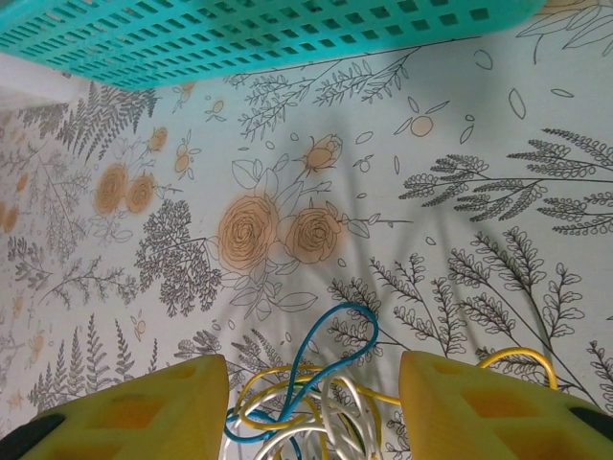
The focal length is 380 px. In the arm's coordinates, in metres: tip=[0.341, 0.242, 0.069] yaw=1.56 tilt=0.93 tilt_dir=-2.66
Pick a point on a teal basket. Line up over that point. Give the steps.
Teal basket: pixel (124, 43)
Where the gripper would land: (393, 368)
Error right in the picture ~ -0.102 m
Error up in the picture ~ 0.157 m
Picture right, in the arm's axes = (cos(yaw), sin(yaw)) = (cos(1.56), sin(1.56)) = (0.011, 1.000)
Picture up, in the arm's axes = (-sin(yaw), cos(yaw)) = (-1.000, 0.011)
Move = error right * picture right + error up * picture up = -0.102 * (0.011, 1.000) + 0.157 * (-1.000, 0.011) = (-0.158, -0.100) m
Goal = tip + move = (0.341, 0.242) + (-0.158, -0.100) = (0.183, 0.142) m
Distance to move = sqrt((-0.158)**2 + (-0.100)**2) = 0.187 m
Lined up before moving (within 0.02 m)? 0.187 >= 0.02, so no
